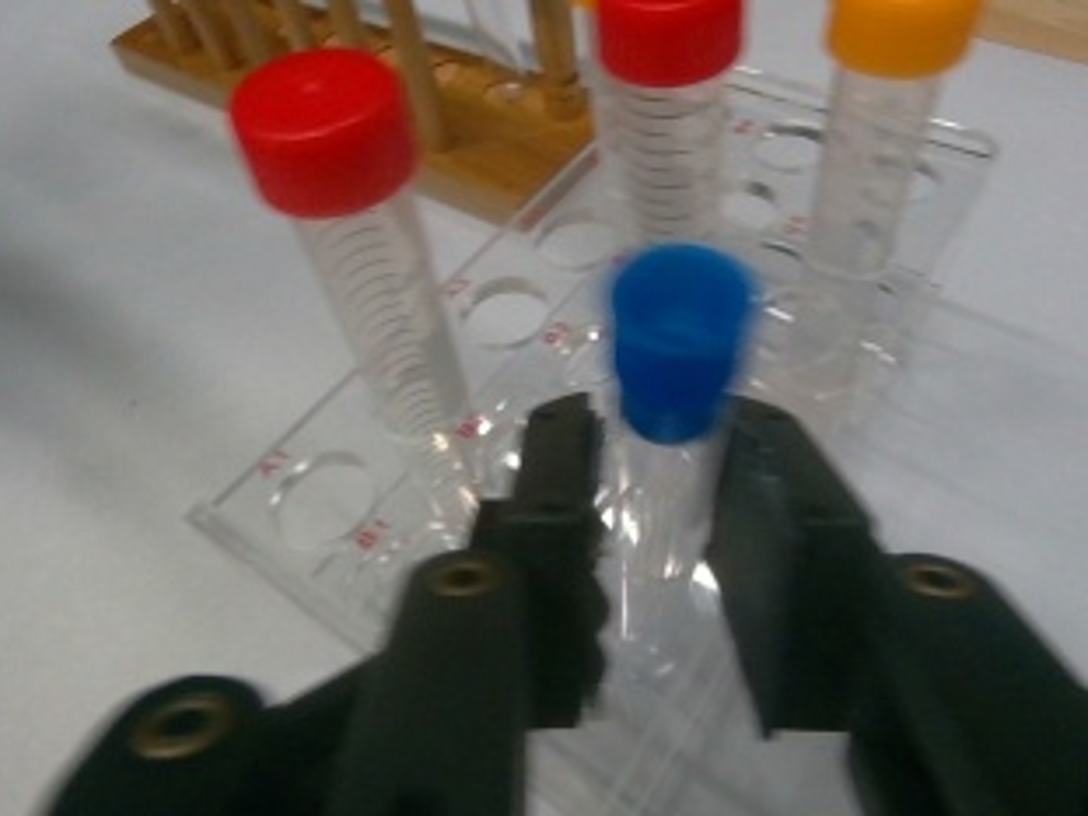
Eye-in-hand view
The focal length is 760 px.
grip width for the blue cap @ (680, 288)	10 mm
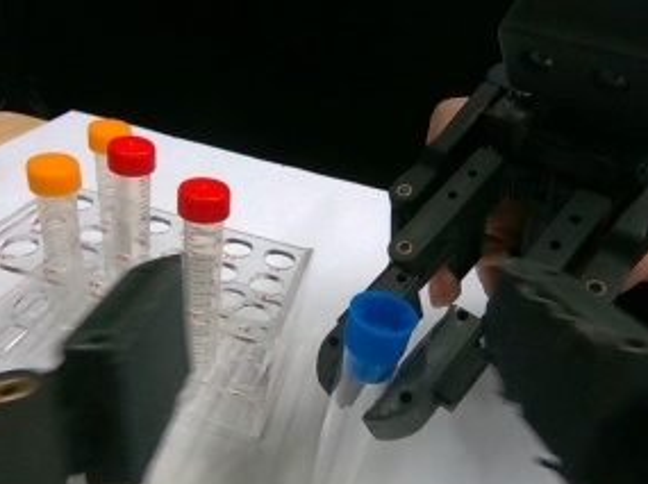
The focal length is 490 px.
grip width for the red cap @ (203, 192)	19 mm
